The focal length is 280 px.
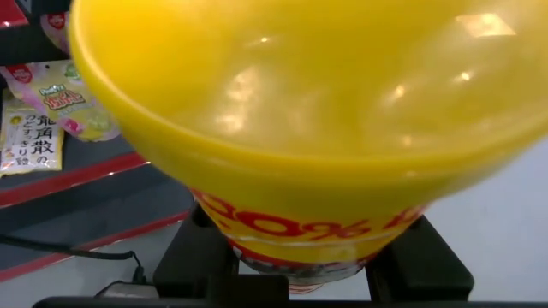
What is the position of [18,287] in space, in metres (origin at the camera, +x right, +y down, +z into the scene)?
(-0.861, 0.457, 0.986)

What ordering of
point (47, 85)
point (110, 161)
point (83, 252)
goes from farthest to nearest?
1. point (83, 252)
2. point (110, 161)
3. point (47, 85)

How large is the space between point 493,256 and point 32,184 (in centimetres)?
146.4

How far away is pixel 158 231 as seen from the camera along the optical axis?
1.06m

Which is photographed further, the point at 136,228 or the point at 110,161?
the point at 136,228

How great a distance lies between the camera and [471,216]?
1.11 m

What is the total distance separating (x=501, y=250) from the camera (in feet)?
3.49

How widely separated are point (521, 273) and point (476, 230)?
19.4 centimetres

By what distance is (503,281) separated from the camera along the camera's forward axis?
1.02 m

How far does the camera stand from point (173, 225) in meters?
1.07

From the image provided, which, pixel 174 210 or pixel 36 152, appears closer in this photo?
pixel 36 152

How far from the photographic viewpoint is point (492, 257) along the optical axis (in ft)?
3.46

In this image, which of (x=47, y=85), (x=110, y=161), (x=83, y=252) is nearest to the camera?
(x=47, y=85)

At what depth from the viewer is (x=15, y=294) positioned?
3.211 ft

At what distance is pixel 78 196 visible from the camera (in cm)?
104.3

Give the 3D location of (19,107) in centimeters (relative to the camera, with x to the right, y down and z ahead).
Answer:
(-62.2, -11.4, 71.1)

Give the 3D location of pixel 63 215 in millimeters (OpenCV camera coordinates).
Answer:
(-740, 221, 1022)

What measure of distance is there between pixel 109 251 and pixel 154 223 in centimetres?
19.4

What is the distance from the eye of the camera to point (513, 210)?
3.684 ft

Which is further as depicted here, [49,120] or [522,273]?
[522,273]

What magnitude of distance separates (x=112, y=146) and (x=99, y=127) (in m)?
0.06

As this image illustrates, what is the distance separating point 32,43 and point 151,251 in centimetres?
72.7

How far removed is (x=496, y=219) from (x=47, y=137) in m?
1.50
